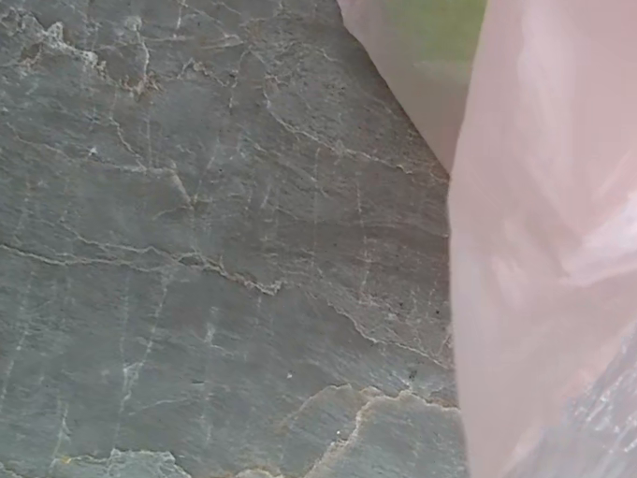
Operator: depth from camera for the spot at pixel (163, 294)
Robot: Maybe 8.7in.
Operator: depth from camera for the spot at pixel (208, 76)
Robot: Maybe 9.4in.
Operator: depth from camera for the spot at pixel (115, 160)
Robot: Maybe 8.9in.
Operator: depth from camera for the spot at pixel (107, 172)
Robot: Maybe 8.9in.
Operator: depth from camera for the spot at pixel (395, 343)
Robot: Maybe 9.0in.
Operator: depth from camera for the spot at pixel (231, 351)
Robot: Maybe 8.7in.
